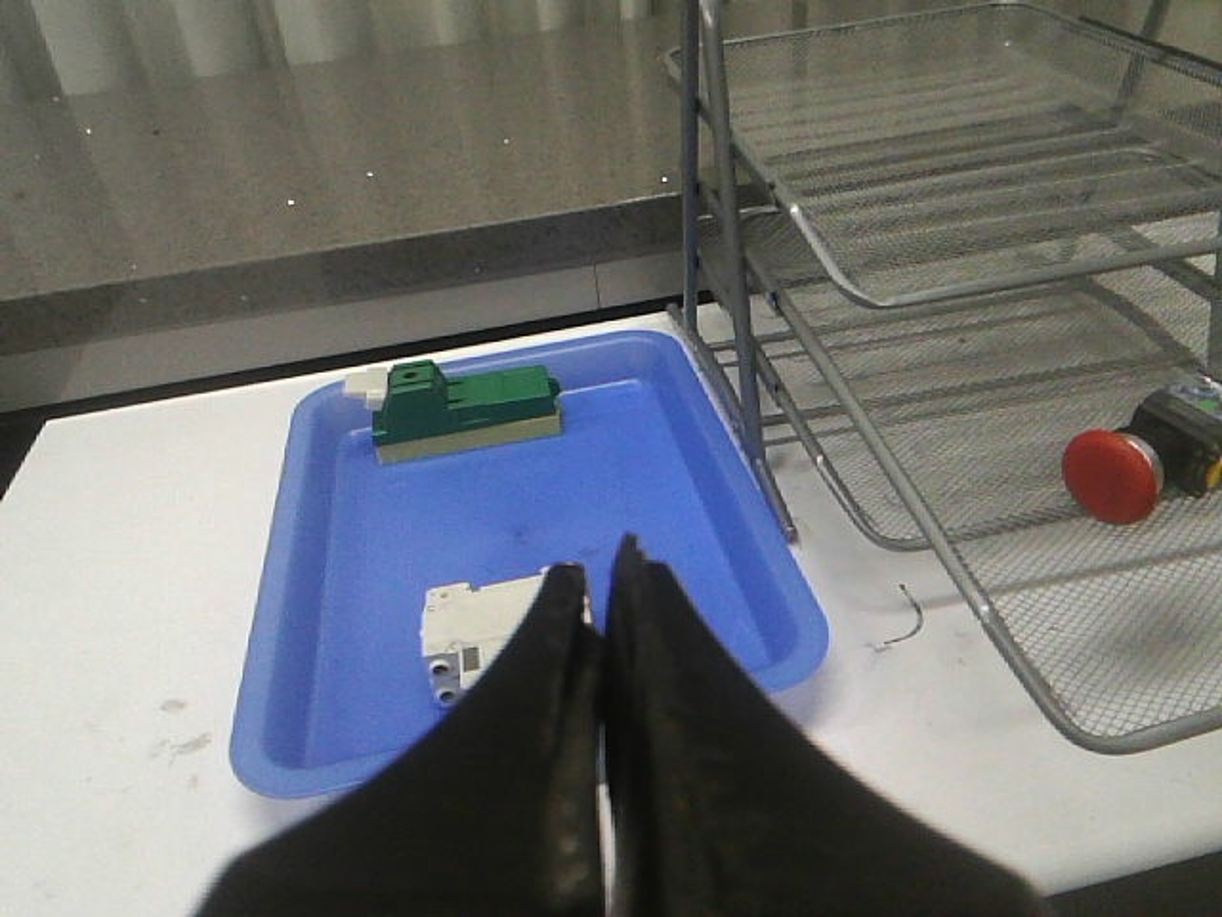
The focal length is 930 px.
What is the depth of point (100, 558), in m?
0.544
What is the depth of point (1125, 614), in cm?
43.6
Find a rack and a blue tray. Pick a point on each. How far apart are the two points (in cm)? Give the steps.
Rack: pixel (978, 243), depth: about 42.4 cm
Blue tray: pixel (646, 463), depth: about 56.4 cm
Offset in the image plane: about 17.9 cm
Depth offset = 56.4 - 42.4 = 14.0 cm
Total distance = sqrt(offset in the image plane^2 + depth offset^2) = sqrt(17.9^2 + 14.0^2) = 22.7 cm
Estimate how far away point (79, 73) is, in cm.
110.2
